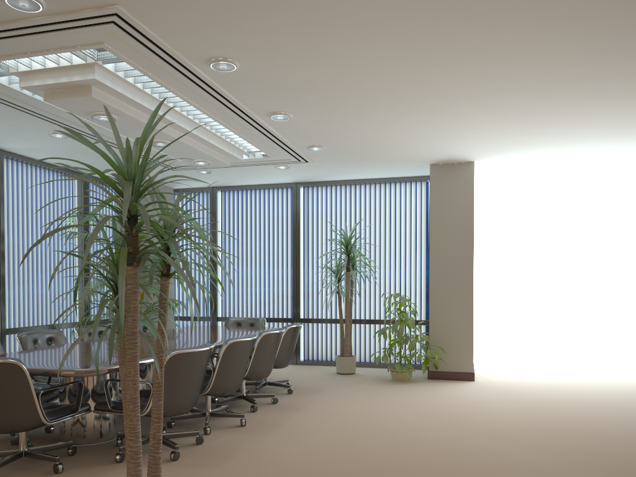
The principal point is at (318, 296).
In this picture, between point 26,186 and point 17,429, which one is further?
point 26,186

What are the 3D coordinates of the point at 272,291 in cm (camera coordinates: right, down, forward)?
(-78, -9, 943)

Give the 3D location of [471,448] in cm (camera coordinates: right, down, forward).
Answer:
(126, 124, 449)

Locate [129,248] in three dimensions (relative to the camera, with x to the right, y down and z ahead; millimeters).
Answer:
(-710, -181, 2063)

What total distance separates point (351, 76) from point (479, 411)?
3.59 metres

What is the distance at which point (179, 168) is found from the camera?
7939mm

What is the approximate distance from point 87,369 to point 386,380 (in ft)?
15.3

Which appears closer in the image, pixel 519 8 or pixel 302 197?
pixel 519 8

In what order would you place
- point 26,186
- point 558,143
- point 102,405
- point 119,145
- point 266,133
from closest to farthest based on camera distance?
point 119,145, point 102,405, point 266,133, point 558,143, point 26,186

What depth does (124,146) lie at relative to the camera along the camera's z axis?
666 cm

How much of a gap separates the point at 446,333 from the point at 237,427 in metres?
3.69

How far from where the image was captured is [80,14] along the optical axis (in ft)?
11.2

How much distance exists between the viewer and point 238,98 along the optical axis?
5.00 m

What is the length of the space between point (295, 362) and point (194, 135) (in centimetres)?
446

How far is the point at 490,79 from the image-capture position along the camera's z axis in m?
4.53

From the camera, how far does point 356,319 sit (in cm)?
892

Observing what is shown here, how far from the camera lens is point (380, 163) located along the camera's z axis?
7689mm

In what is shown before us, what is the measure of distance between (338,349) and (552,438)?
4661mm

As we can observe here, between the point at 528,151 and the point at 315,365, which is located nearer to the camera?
the point at 528,151

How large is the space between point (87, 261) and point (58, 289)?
21.8 ft

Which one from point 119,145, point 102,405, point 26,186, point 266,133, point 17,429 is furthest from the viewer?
point 26,186

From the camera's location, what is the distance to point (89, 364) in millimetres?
4070

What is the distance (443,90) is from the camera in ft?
15.8
